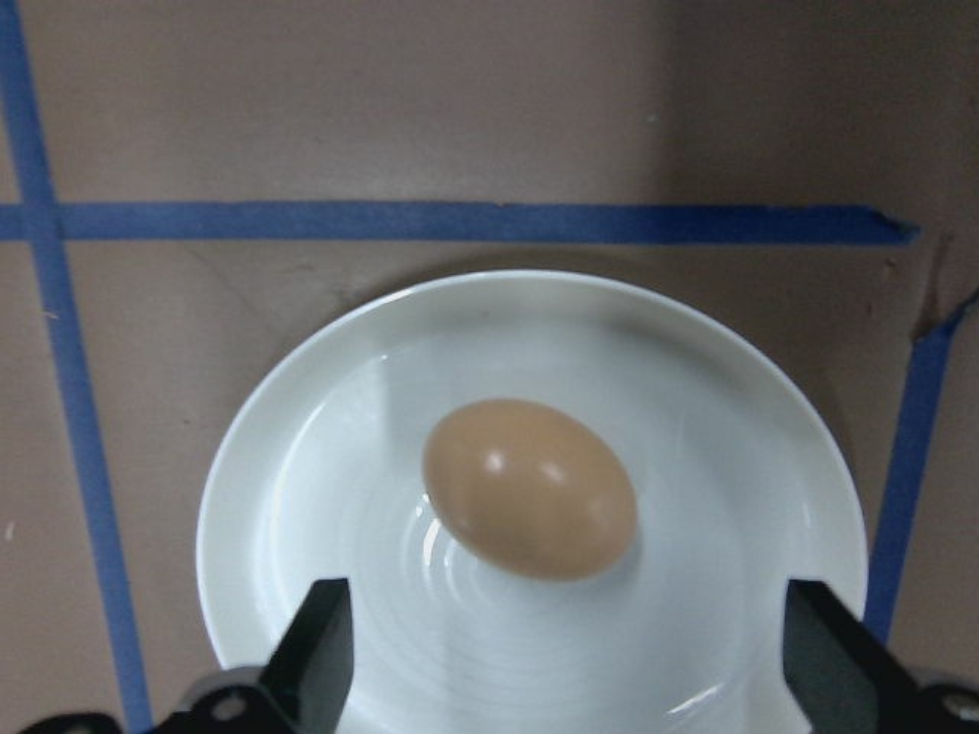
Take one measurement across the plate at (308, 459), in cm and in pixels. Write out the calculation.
Actual size: about 17.3 cm
Opposite edges: (202, 502), (858, 502)
Apparent size = 858 - 202 = 656 px
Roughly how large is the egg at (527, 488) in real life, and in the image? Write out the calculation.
Actual size: about 6.3 cm
Opposite edges: (438, 425), (622, 554)
Apparent size = sqrt((622 - 438)^2 + (554 - 425)^2) = 225 px
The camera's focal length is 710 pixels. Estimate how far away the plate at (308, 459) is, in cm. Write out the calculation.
Distance from the camera = focal length * actual size / apparent size = 710 * 17.3 / 656 = 18.7 cm
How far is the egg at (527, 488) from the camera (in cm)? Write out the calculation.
Distance from the camera = focal length * actual size / apparent size = 710 * 6.3 / 225 = 19.9 cm
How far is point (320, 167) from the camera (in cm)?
18.1
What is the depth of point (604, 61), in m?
0.170
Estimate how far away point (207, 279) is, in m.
0.192
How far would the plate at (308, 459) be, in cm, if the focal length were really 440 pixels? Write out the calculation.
Distance from the camera = focal length * actual size / apparent size = 440 * 17.3 / 656 = 11.6 cm
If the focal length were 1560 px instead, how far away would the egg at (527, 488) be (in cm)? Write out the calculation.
Distance from the camera = focal length * actual size / apparent size = 1560 * 6.3 / 225 = 43.7 cm
